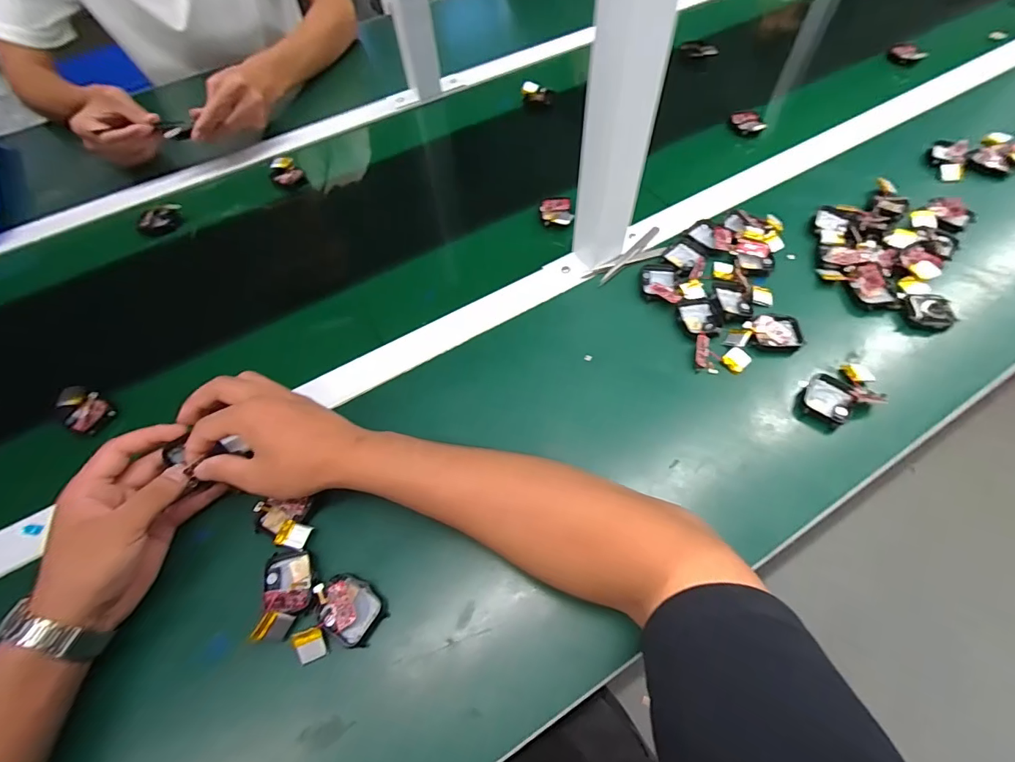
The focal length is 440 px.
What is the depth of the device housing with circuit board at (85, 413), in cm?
44.1
